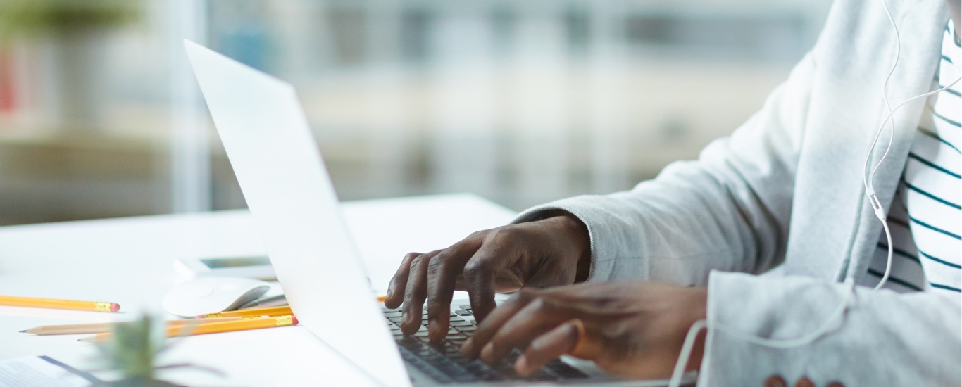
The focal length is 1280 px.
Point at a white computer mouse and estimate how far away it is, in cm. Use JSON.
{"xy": [212, 295], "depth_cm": 98.0}
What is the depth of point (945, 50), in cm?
103.1
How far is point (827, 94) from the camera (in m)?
1.150
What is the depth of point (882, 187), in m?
1.048
